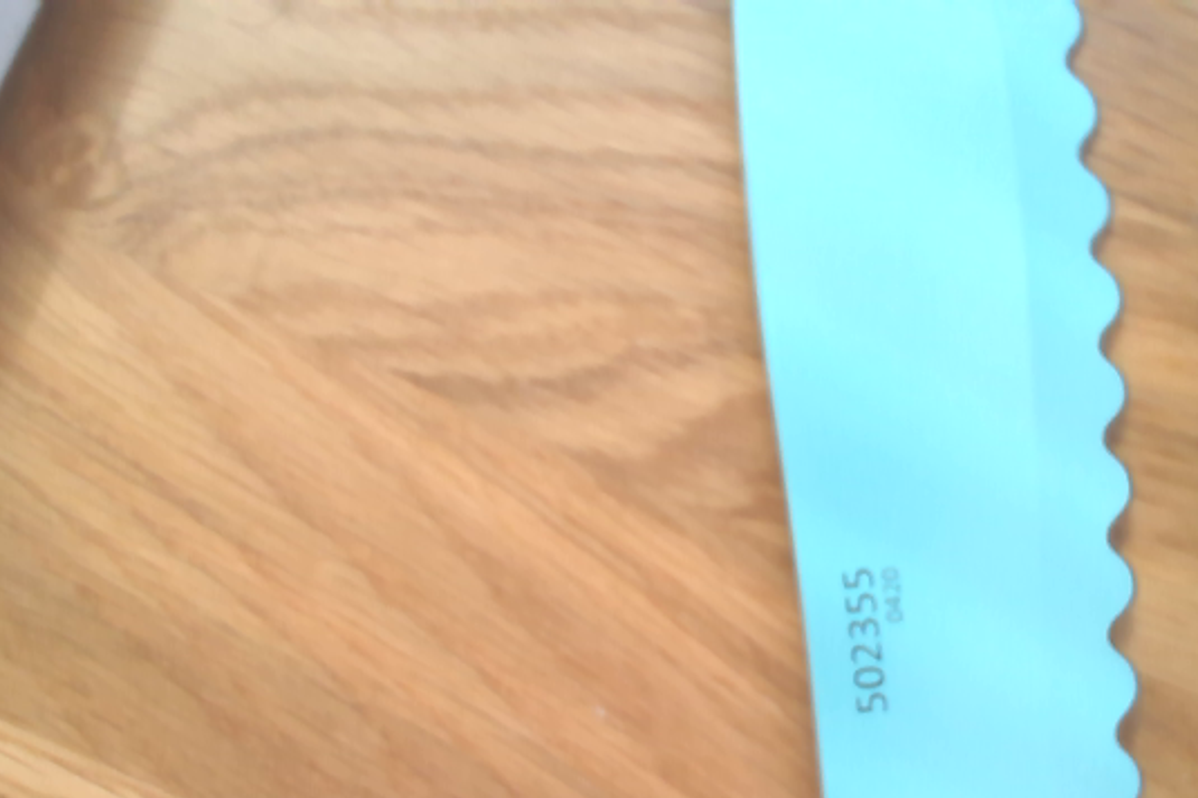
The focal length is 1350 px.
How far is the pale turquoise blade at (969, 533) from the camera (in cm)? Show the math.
True span ≈ 3.3 cm
Edge pixels: (796, 548), (1113, 521)
Span in pixels = √((1113 − 796)² + (548 − 521)²) = 318 px
Distance from the camera = focal length × true span ÷ span in pixels = 1350 × 3.3 ÷ 318 = 14.0 cm
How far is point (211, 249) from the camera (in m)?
0.142
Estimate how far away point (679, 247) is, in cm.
14.2
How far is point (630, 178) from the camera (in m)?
0.142
